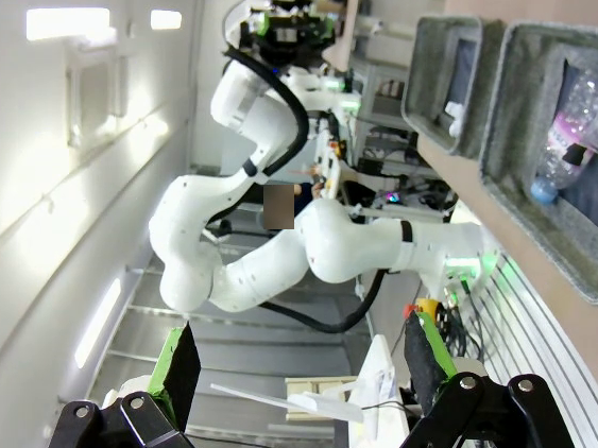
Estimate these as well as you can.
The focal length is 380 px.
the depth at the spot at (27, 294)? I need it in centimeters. 192.0
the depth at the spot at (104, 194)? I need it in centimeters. 290.2
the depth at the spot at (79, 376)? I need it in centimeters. 243.0
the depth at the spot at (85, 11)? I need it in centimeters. 213.3
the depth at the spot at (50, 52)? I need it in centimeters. 186.2
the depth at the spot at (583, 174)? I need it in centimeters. 35.5
